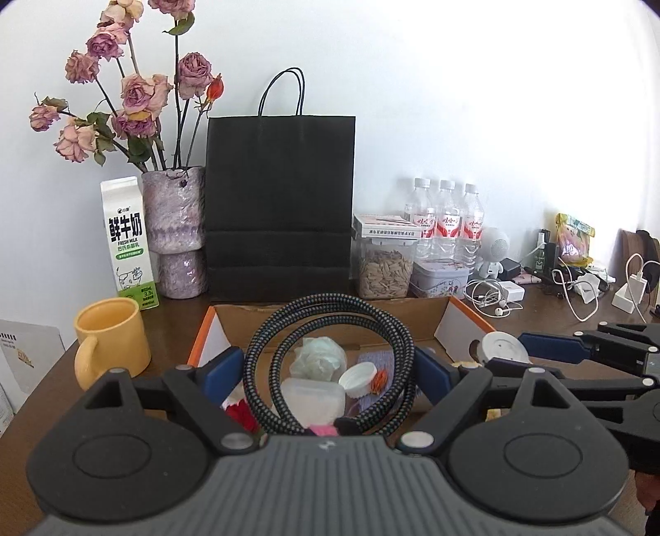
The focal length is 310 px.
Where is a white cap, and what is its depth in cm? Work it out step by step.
Pixel: (358, 377)
Endpoints: (344, 390), (377, 369)
Apparent span = sqrt((377 - 344)^2 + (390 - 369)^2) = 39 px
True span ≈ 3.8 cm
Distance = focal length * true span / apparent span = 310 * 3.8 / 39 = 30.2 cm
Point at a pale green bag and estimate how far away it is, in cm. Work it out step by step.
Pixel: (320, 357)
Endpoints: (295, 355), (346, 362)
Apparent span = sqrt((346 - 295)^2 + (362 - 355)^2) = 51 px
True span ≈ 5.4 cm
Distance = focal length * true span / apparent span = 310 * 5.4 / 51 = 32.8 cm
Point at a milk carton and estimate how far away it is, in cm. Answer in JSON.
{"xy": [126, 243], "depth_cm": 42.7}
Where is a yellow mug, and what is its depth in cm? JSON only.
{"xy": [109, 342], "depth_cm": 28.0}
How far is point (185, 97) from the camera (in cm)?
36.1
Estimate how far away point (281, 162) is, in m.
0.477
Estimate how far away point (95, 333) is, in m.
0.267
